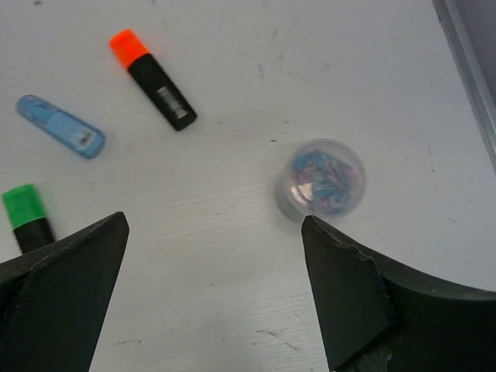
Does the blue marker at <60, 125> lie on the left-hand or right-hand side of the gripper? Left
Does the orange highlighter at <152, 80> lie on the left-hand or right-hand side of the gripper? Left
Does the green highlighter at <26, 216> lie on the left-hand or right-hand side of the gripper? Left
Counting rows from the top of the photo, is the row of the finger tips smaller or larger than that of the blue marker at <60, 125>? Larger
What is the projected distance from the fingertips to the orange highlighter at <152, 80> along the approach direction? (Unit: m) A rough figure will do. Approximately 0.17 m
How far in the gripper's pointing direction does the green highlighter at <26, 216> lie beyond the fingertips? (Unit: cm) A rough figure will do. Approximately 6 cm
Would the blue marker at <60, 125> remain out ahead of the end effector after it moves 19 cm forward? No
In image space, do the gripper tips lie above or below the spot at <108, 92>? Below
